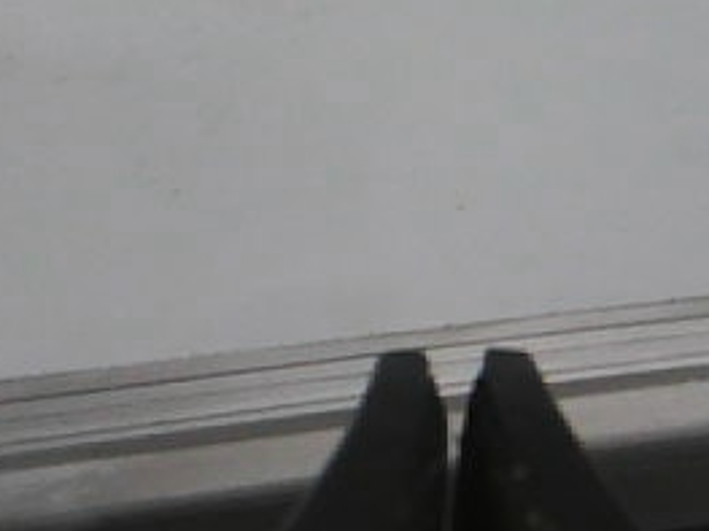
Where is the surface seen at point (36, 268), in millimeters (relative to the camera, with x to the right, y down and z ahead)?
(-38, 0, 165)

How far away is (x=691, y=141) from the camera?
0.172 m

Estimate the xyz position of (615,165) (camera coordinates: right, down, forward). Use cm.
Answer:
(3.4, -1.3, 17.1)

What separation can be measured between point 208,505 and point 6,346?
30mm

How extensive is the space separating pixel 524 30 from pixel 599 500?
0.095 meters

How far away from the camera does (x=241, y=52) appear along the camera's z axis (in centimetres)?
16.9

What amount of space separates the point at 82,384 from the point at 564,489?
0.086 metres

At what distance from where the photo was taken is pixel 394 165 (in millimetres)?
169

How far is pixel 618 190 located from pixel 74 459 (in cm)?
7.4

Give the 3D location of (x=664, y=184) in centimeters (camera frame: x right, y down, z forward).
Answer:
(4.0, -1.0, 17.2)

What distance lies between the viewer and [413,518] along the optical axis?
8.7cm

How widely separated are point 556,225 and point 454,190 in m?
0.014

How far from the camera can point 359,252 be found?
0.550 ft

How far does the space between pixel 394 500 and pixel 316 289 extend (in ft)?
0.258

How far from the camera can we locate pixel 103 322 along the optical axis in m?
0.165

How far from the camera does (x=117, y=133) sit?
167 millimetres

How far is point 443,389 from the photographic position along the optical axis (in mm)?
105

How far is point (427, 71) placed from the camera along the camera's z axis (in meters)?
0.171
